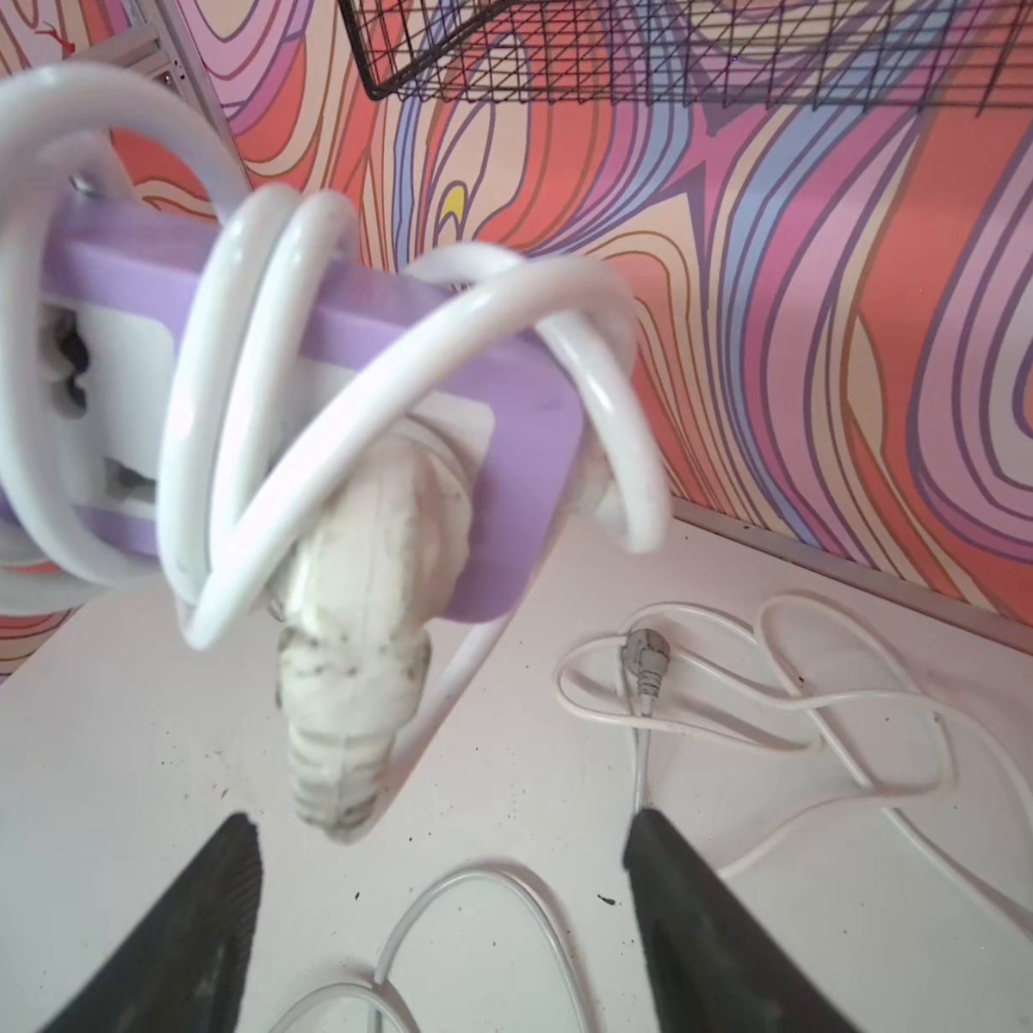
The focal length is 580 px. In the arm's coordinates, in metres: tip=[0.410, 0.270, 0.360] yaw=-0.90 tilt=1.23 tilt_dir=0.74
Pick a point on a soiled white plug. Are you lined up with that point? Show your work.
Soiled white plug: at (355, 680)
Spot straight below the gripper: (552, 1030)
Error right in the image ~ -0.005 m
Error up in the image ~ 0.008 m
Image right, in the arm's axes = (cos(yaw), sin(yaw)) = (cos(-0.90), sin(-0.90)) = (0.622, -0.783)
Image up, in the arm's axes = (-sin(yaw), cos(yaw)) = (0.783, 0.622)
Move = error right * image right + error up * image up = -0.005 * (0.622, -0.783) + 0.008 * (0.783, 0.622) = (0.003, 0.009) m
Goal = tip + move = (0.410, 0.270) + (0.003, 0.009) = (0.413, 0.279) m
Distance to move = sqrt(0.003**2 + 0.009**2) = 0.009 m
Lined up (within 0.02 m)? 0.009 < 0.02, so yes
